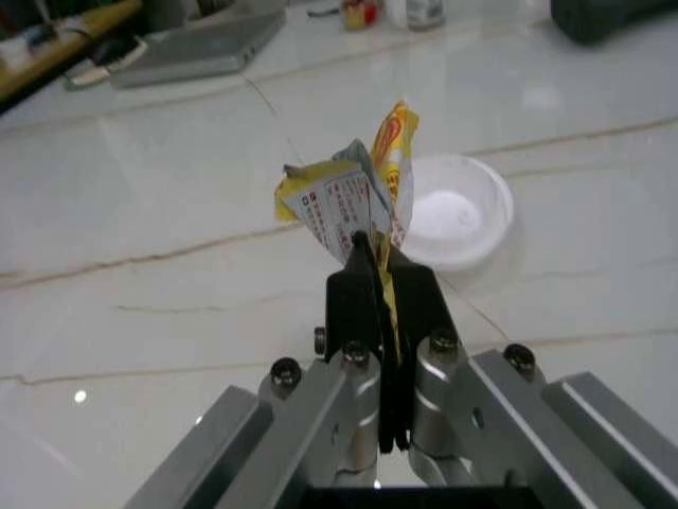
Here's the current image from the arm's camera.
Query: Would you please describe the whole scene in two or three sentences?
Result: A metal gripper with dark jaws reaches in from the bottom of the photo and pinches a crumpled packet with printed text on it. Behind it, a shallow bowl rests on a shiny surface with brownish veins. Farther back there are a flat grey object that looks like a closed laptop, some small containers and a dark object at the upper right.
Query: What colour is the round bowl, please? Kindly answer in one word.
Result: White
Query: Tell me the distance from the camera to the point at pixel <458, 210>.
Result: Maybe 26.3 cm.
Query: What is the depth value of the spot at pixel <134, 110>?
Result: Around 57.5 cm.
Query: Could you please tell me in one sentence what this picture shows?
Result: A gripper is holding a crumpled, printed wrapper above a glossy, veined surface, with a round dish just behind it.
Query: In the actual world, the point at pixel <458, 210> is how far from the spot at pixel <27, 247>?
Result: Just about 46.7 cm.
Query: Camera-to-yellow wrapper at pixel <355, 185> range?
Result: Roughly 13.7 cm from the viewpoint.
